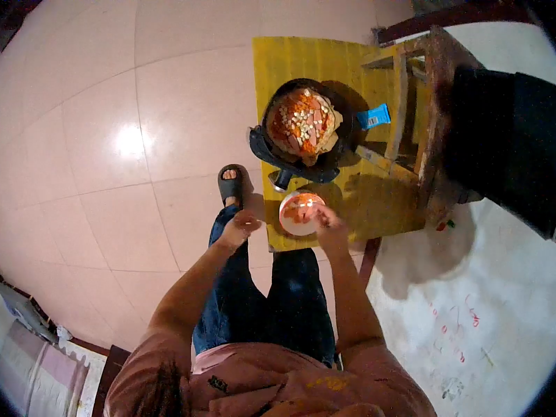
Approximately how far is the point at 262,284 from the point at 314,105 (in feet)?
1.824

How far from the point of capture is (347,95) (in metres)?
0.491

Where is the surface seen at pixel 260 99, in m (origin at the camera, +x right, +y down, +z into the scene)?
(-0.041, -0.269, 0.479)

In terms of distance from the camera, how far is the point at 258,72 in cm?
45.7

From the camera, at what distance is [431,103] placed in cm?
26.0

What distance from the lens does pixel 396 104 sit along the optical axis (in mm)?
367

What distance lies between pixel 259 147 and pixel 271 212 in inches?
9.94

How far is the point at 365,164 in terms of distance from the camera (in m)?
0.603

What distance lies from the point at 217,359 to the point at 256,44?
0.766 metres

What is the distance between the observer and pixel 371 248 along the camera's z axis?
1.162m

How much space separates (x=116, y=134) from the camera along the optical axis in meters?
0.796

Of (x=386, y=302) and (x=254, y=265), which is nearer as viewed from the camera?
(x=254, y=265)

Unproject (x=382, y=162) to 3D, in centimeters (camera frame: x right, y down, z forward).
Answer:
(24.2, -10.7, 44.8)

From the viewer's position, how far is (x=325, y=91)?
18.79 inches

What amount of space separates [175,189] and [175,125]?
0.311 meters

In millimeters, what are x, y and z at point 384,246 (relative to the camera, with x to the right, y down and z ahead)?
(565, 200, 1026)

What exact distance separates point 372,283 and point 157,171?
134.7 cm

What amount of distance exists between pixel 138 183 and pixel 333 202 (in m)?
0.940

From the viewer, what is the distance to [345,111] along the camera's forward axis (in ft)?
1.648
